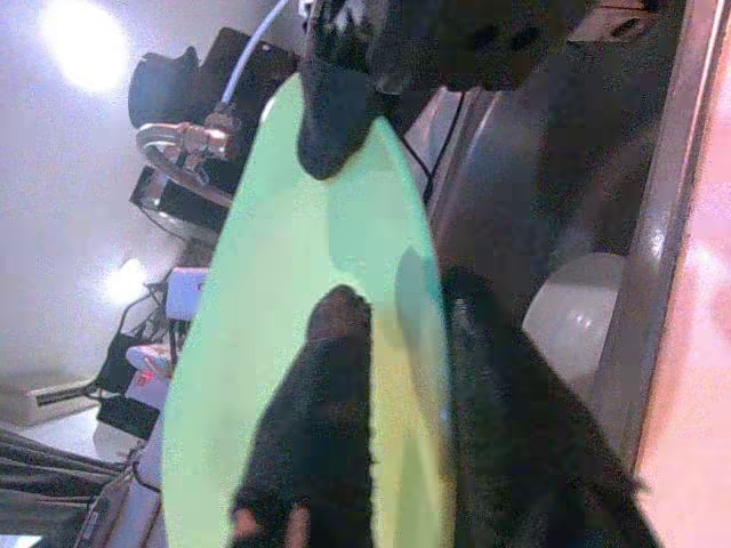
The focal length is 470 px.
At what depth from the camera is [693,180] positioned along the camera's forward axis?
170 mm

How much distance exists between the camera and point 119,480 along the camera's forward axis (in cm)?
54.3

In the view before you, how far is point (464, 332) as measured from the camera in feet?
0.259

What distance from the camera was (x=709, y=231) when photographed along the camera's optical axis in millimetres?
161

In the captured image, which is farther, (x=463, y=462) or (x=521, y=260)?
(x=521, y=260)

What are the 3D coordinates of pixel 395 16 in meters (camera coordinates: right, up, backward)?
(0.006, 0.048, -0.084)

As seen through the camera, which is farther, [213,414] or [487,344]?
[213,414]

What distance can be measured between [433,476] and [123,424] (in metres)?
0.664

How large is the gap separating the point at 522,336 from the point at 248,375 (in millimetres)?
156

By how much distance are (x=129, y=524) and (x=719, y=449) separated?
1.989ft

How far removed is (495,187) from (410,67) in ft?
1.648

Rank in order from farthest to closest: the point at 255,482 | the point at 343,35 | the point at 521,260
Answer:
the point at 521,260, the point at 343,35, the point at 255,482

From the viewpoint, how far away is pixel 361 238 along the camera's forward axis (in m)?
0.145

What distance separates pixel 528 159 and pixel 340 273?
46.7 centimetres

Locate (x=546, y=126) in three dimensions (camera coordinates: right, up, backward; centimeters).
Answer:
(21.0, 17.5, -52.3)

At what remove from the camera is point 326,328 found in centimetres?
8.2

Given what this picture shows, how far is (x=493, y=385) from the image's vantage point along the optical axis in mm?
68

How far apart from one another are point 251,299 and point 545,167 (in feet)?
1.489

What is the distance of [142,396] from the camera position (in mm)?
636

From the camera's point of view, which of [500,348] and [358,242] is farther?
[358,242]

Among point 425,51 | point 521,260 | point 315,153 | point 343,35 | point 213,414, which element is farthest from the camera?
point 521,260

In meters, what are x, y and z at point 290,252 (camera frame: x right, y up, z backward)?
(-0.031, 0.011, -0.194)

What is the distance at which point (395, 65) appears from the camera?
92 mm
